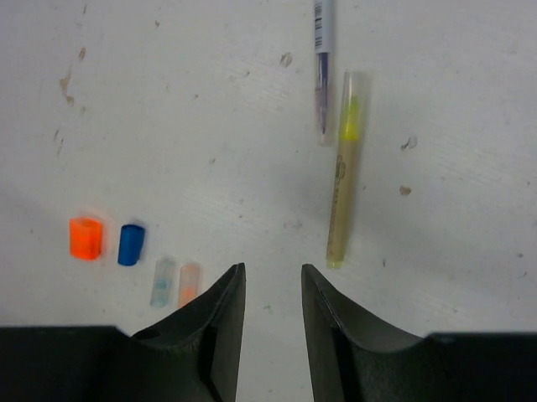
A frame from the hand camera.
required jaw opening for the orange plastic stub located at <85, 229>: 2.5 cm
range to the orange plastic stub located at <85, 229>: 27.0 cm
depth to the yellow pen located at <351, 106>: 19.5 cm
